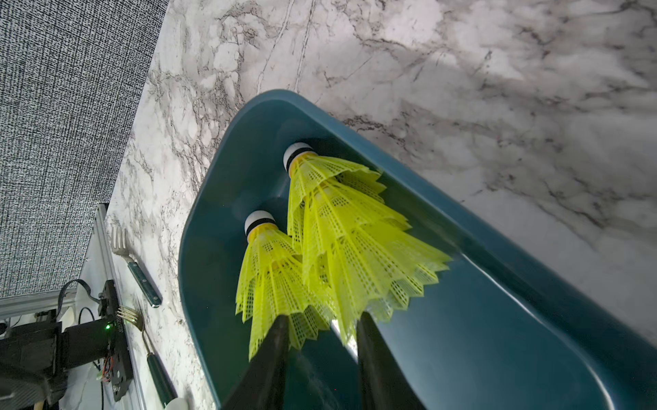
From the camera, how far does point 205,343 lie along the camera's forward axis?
0.158 m

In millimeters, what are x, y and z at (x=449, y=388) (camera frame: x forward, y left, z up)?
(123, -70, -95)

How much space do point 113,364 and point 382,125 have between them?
0.572m

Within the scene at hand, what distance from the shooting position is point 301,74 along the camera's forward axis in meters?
0.211

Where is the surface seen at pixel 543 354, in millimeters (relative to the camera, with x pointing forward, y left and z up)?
(103, -100, -65)

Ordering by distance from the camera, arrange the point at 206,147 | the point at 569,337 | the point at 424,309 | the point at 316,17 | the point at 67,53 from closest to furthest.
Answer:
1. the point at 569,337
2. the point at 424,309
3. the point at 316,17
4. the point at 206,147
5. the point at 67,53

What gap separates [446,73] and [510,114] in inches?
1.66

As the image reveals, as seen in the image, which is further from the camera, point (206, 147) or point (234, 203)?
point (206, 147)

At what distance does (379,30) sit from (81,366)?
0.879m

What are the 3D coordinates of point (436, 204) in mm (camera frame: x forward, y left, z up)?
(80, -41, -2)

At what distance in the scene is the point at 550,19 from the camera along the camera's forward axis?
11.4 centimetres

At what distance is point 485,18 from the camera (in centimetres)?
13.0

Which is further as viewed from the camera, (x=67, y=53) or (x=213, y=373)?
(x=67, y=53)

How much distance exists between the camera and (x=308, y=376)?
171mm

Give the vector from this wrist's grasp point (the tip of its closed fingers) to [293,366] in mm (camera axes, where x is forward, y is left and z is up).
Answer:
(78, 21, -68)

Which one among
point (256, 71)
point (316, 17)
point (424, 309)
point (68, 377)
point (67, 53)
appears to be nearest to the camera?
point (424, 309)

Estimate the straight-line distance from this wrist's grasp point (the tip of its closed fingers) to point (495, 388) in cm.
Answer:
9.4

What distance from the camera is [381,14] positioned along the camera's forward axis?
0.169m

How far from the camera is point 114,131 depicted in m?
0.532

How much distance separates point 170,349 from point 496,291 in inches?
14.96

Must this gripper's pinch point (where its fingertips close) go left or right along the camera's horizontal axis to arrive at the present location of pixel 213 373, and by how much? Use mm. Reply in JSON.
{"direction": "left", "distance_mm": 69}

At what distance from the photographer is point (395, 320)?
0.466 feet

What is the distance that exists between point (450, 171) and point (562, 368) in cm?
9.5

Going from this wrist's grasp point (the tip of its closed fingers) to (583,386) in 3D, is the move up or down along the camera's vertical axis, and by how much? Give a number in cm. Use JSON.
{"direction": "down", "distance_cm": 2.2}

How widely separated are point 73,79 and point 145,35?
0.517 feet

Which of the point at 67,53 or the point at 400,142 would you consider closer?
the point at 400,142

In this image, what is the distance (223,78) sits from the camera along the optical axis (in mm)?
289
